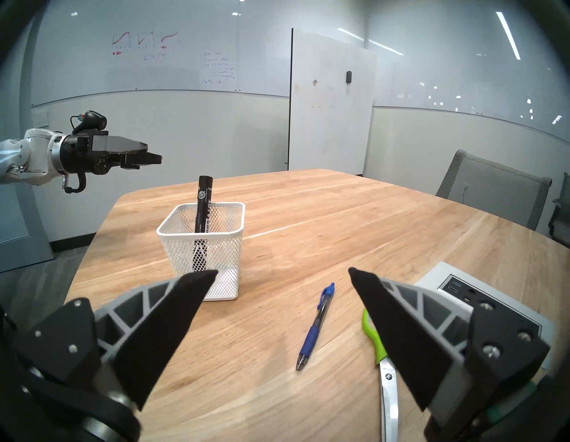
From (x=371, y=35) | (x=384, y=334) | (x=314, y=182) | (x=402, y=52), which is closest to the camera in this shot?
(x=384, y=334)

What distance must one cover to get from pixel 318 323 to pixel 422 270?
0.23 m

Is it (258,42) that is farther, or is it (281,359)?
(258,42)

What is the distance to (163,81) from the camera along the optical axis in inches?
62.35

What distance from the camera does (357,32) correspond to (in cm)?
239.5

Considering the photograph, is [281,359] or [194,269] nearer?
[281,359]

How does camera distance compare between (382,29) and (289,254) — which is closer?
(289,254)

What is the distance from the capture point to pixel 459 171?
0.86 m

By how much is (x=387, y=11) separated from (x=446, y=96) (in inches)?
53.28

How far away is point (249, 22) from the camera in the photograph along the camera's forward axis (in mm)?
1741

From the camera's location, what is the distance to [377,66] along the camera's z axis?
248.1cm

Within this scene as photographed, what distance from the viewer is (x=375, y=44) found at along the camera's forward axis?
242.3 centimetres

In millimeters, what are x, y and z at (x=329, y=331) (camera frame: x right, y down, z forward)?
(56, 137, 244)

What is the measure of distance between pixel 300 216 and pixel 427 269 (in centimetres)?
30.0

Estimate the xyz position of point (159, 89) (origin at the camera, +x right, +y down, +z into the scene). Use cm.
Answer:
(-99.9, -102.3, 159.0)

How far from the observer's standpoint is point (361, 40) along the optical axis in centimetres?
247.1

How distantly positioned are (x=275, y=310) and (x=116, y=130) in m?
1.98

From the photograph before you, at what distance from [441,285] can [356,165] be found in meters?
2.65

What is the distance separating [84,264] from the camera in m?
0.33

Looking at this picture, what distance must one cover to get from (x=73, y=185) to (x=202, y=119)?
4.000 ft

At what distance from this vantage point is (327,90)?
2.13 metres

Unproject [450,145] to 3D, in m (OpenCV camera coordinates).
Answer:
(1.752, -0.726, 2.011)

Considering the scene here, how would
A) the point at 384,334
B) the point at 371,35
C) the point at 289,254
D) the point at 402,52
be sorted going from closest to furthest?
the point at 384,334 < the point at 289,254 < the point at 402,52 < the point at 371,35
